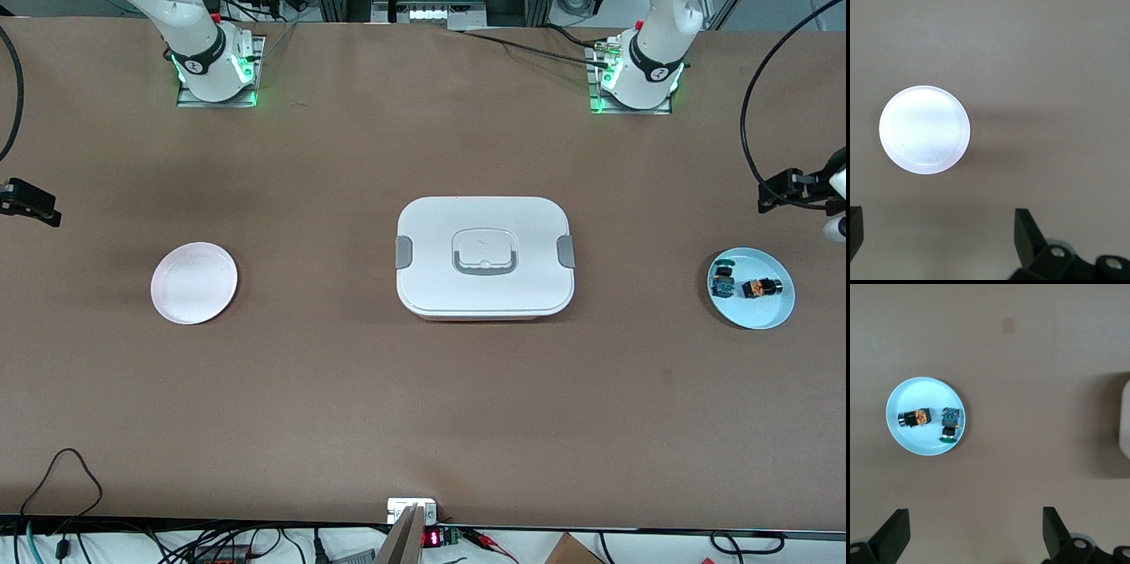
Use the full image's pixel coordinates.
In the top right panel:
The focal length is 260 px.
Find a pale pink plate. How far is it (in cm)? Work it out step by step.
Position in the image: (924, 129)
Edge pixels: (878, 130), (970, 130)
Span in the image = 970 - 878 = 92 px
True span: about 18.5 cm
Depth = focal length * true span / span in the image = 260 * 18.5 / 92 = 52.3 cm
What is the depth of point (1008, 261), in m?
0.59
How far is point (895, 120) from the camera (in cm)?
53.2
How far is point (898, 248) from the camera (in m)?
0.59
